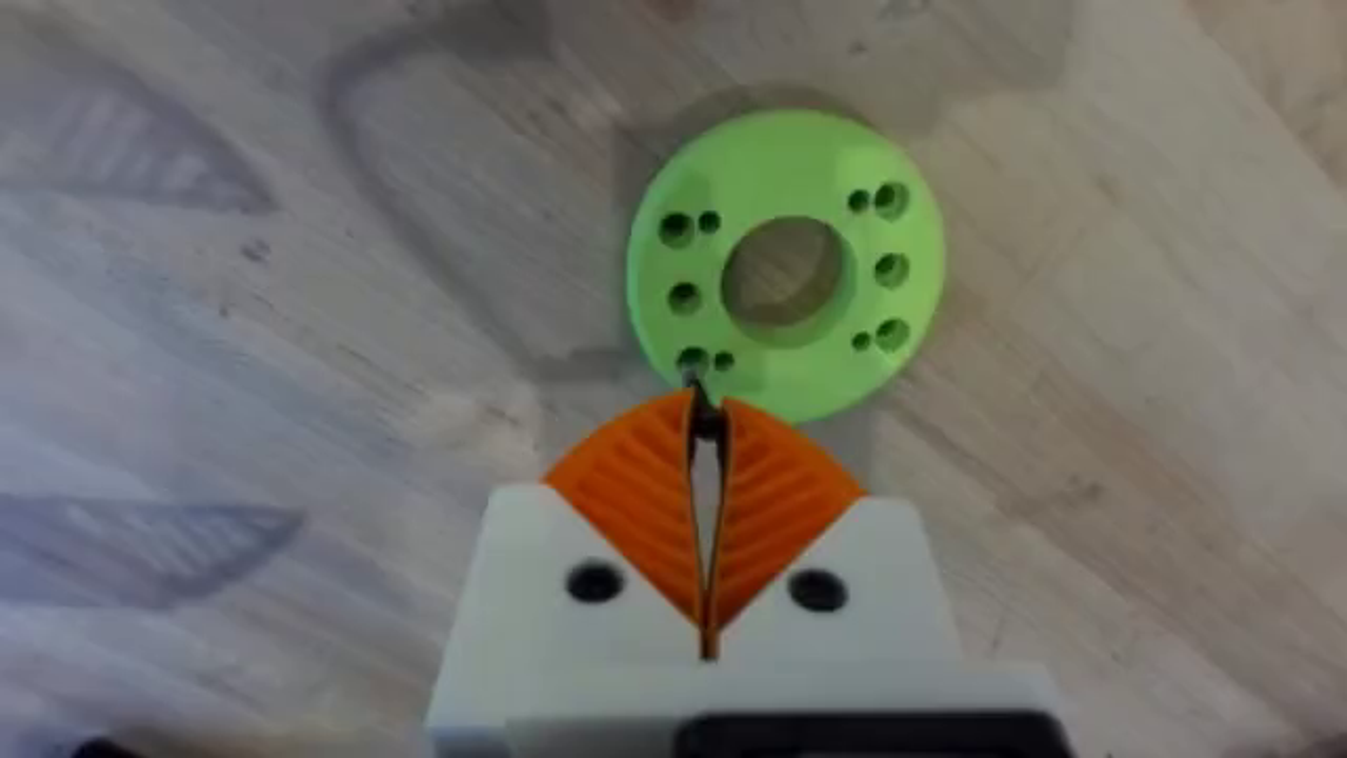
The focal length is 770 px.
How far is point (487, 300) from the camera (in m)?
0.225
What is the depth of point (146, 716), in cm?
27.8
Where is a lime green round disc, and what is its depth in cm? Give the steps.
Position in the image: (783, 165)
Edge pixels: (634, 220), (937, 302)
Size in the image = sqrt((937 - 634)^2 + (302 - 220)^2) = 314 px
True size ≈ 8.7 cm
Depth = focal length * true size / size in the image = 770 * 8.7 / 314 = 21.3 cm
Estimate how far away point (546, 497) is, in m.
0.162
